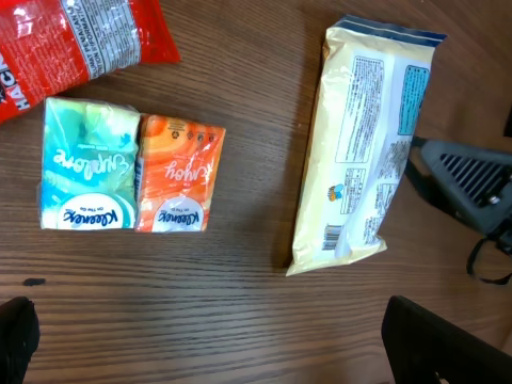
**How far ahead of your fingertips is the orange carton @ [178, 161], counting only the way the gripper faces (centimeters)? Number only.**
13.3

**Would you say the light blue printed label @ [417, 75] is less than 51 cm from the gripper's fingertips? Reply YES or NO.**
YES

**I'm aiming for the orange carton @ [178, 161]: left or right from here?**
left

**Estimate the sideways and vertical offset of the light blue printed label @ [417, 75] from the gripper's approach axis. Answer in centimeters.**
18.1 right and 3.3 up

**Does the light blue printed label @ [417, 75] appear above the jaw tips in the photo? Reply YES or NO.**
YES

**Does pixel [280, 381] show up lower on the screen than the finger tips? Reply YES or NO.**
YES

